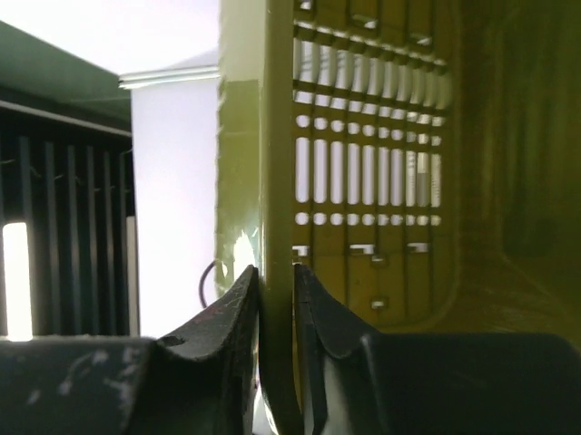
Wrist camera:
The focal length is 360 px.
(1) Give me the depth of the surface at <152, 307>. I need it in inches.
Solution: 41.3 in.
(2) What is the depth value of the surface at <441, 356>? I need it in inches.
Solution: About 1.3 in.
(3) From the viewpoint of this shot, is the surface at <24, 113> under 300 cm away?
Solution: yep
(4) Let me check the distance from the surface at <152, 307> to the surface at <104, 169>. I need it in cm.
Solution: Looks like 199.1 cm.
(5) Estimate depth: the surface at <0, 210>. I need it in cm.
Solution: Close to 204.8 cm.
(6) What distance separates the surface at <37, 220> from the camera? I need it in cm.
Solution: 221.2 cm from the camera.
